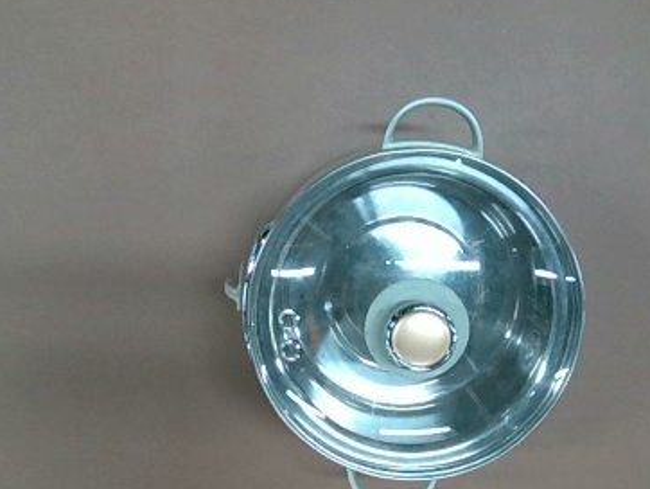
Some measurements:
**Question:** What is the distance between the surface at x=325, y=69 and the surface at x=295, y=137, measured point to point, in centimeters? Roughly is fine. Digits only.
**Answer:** 6

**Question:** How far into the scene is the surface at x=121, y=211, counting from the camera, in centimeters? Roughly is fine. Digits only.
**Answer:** 62

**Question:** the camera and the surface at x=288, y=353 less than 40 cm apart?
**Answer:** no

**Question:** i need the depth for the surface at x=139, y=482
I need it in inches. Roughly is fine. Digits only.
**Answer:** 25

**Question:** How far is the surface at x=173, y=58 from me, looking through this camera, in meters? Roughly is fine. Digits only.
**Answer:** 0.61

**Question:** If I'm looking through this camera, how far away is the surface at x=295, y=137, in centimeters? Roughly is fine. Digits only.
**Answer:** 61

